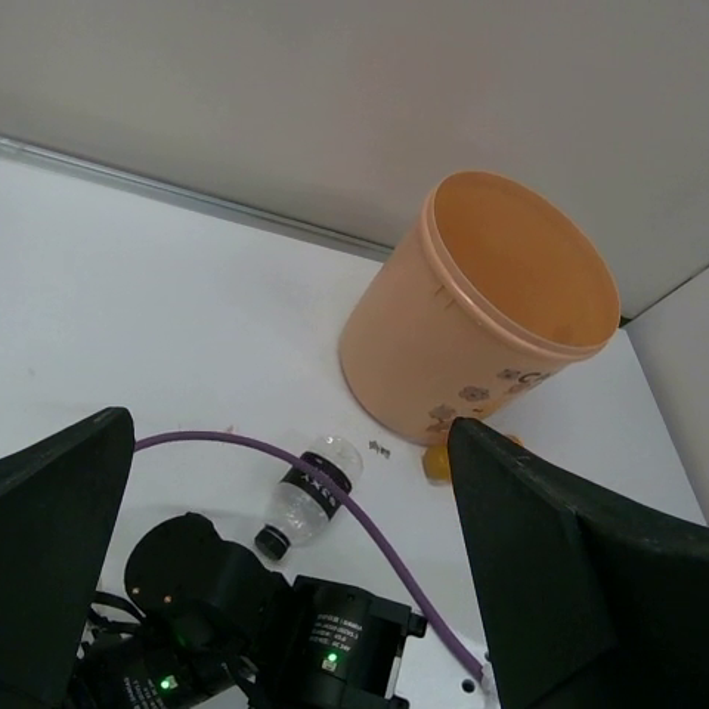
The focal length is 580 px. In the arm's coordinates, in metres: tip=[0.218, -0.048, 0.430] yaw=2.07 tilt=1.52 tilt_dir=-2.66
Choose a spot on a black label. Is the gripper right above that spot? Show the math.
Black label: at (319, 494)
Going straight down, the gripper lands at: (115, 634)
Error right in the picture ≈ 0.171 m
Error up in the picture ≈ 0.151 m
Picture right, in the arm's axes = (cos(yaw), sin(yaw)) = (cos(2.07), sin(2.07)) = (-0.479, 0.878)
Picture up, in the arm's axes = (-sin(yaw), cos(yaw)) = (-0.878, -0.479)
Move = error right × picture right + error up × picture up = 0.171 × (-0.479, 0.878) + 0.151 × (-0.878, -0.479) = (-0.214, 0.078) m
Target = tip + move = (0.218, -0.048) + (-0.214, 0.078) = (0.004, 0.030) m
Length of the move = √((-0.214)² + 0.078²) = 0.228 m
Lined up (within 0.02 m)? 0.228 ≥ 0.02, so no
